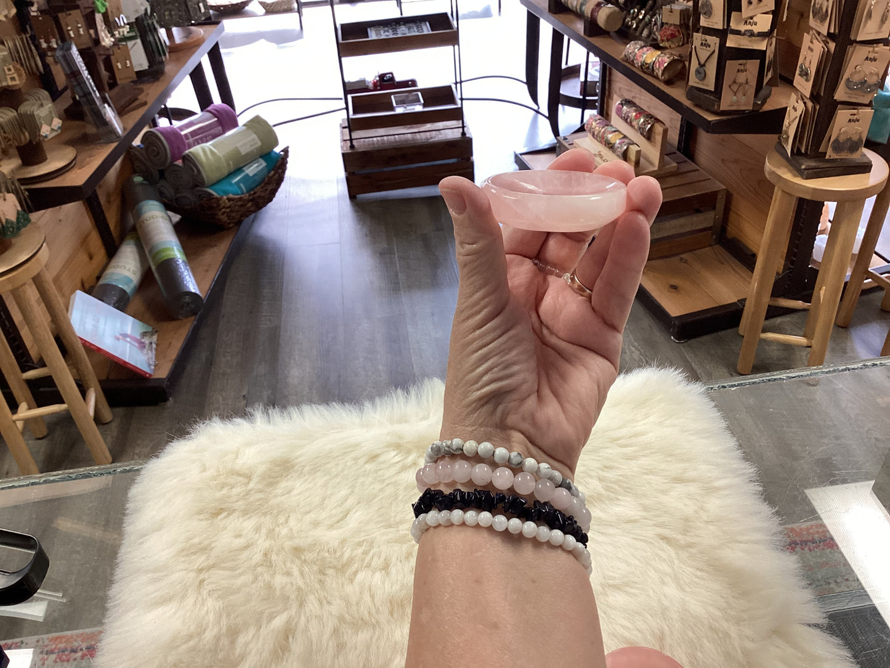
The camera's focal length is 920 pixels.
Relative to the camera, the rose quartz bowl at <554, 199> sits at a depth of 38.1 cm.
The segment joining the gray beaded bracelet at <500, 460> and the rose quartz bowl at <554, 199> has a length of 10.9 cm.
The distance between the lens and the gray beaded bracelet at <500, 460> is 37.2 cm.
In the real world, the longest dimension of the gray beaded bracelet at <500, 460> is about 6.4 cm.
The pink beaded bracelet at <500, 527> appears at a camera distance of 36.1 cm.
